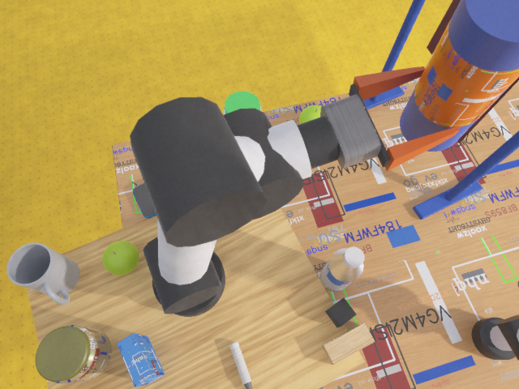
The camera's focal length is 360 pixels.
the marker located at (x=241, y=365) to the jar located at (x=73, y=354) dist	0.263 m
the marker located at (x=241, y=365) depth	0.613 m
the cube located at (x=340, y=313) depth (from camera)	0.632 m
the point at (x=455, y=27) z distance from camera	0.343 m
